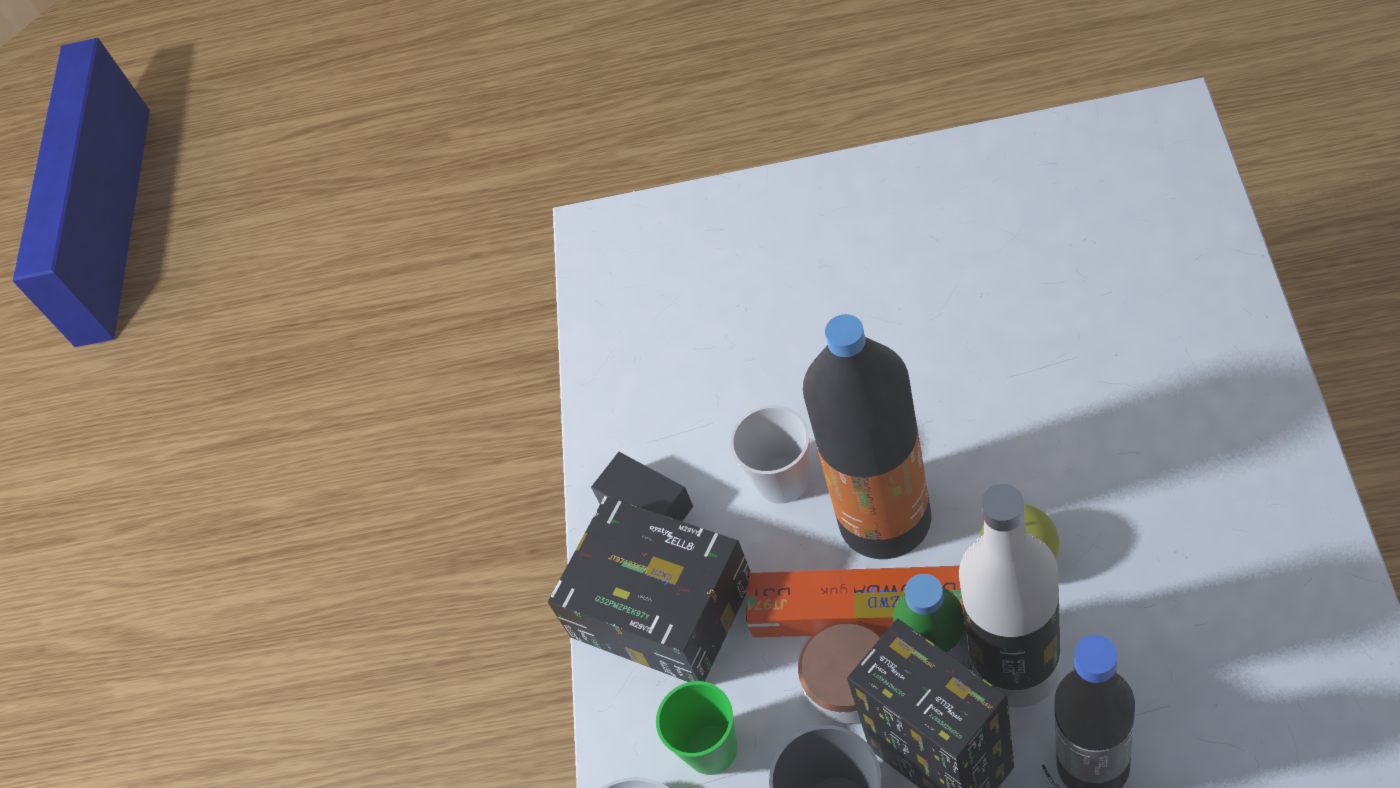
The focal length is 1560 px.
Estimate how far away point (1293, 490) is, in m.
1.41
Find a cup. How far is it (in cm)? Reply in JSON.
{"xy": [698, 726], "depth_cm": 138.8}
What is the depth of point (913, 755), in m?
1.25
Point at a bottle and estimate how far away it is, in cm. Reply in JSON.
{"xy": [1094, 719], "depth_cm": 116.6}
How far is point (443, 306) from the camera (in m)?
2.61
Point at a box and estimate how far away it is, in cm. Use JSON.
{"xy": [642, 488], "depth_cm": 149.6}
